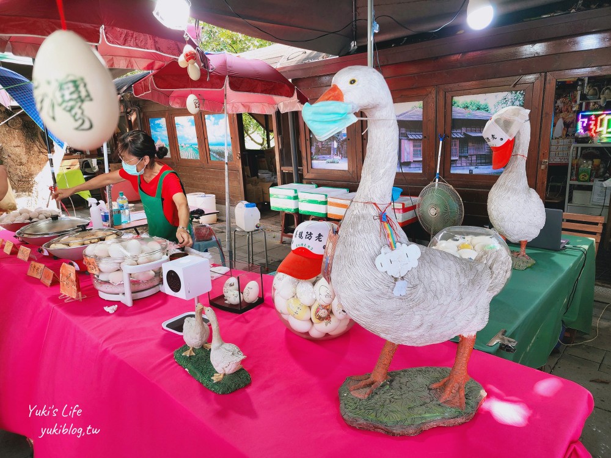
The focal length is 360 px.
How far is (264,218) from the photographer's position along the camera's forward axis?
7.09 meters

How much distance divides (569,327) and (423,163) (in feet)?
7.28

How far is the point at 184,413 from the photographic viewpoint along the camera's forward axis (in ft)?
3.43

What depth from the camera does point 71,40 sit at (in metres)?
0.79

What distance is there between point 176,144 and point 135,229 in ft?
17.7

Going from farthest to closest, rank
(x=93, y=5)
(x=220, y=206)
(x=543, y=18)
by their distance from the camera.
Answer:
(x=220, y=206), (x=543, y=18), (x=93, y=5)

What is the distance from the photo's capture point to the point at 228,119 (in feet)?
21.8

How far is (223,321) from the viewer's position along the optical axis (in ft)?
5.06

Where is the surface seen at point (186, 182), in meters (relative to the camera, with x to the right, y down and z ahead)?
(-2.72, -1.05, 8.22)

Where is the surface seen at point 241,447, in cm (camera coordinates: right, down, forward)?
(-16, 54, 90)

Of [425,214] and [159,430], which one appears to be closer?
[159,430]

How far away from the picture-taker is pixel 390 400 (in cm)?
100

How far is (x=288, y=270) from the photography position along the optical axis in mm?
1248

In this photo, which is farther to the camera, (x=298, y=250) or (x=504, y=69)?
(x=504, y=69)

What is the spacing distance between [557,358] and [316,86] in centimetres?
414

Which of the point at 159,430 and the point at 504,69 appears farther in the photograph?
the point at 504,69

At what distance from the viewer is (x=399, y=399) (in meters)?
1.01

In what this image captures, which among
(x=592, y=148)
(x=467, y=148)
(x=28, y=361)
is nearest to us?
(x=28, y=361)

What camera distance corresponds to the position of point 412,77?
4.13 metres

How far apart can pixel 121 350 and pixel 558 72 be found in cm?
400

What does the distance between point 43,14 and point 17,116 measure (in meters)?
7.15

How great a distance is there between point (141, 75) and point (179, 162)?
4.02 meters

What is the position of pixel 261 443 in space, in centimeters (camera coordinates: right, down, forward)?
(-11, 54, 91)
